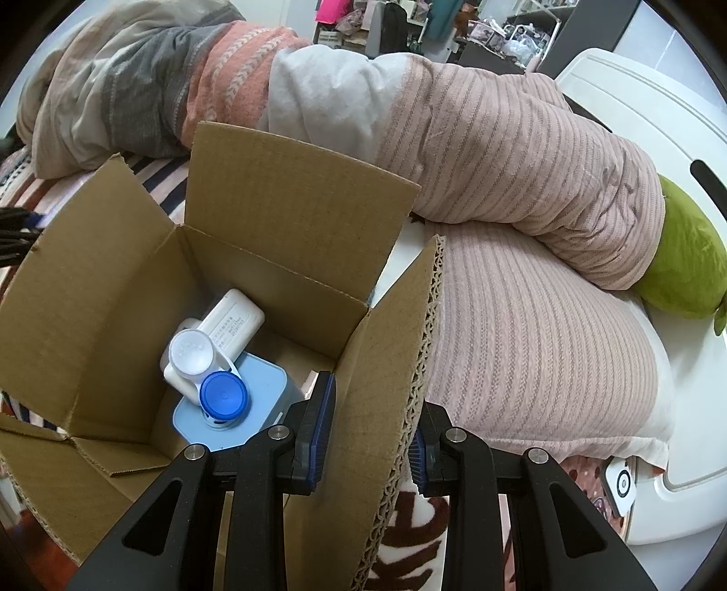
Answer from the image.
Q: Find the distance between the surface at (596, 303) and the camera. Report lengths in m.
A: About 0.239 m from the camera.
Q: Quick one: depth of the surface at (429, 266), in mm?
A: Looks like 93 mm.
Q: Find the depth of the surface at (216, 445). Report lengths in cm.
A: 14.9 cm.
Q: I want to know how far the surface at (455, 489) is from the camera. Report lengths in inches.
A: The depth is 2.4 in.
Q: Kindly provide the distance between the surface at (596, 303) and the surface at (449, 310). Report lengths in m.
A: Approximately 0.190 m.
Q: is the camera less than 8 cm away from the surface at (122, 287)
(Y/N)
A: N
